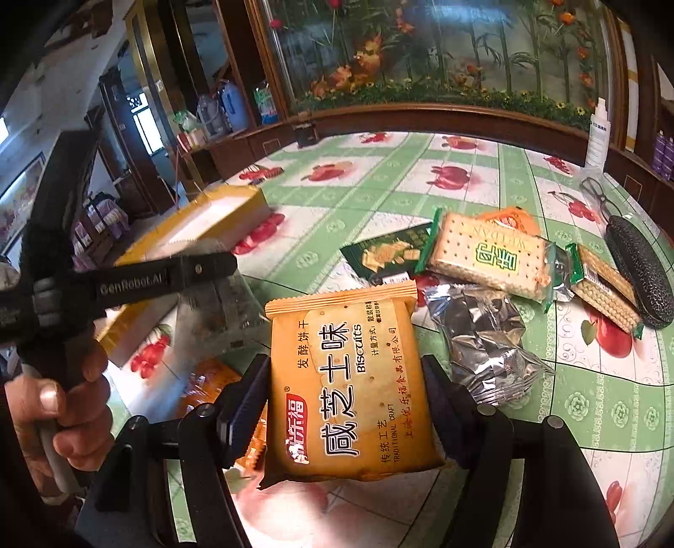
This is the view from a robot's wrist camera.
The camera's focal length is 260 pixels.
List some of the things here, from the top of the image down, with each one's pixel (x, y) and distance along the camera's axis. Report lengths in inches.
- blue plastic jug: [232, 98], 47.2 in
- yellow cardboard box: [226, 214], 11.0 in
- green cracker packet: [394, 257], 7.8 in
- silver foil packet: [563, 268], 6.0 in
- clear plastic bag: [214, 318], 6.5 in
- silver foil packet: [483, 331], 5.5 in

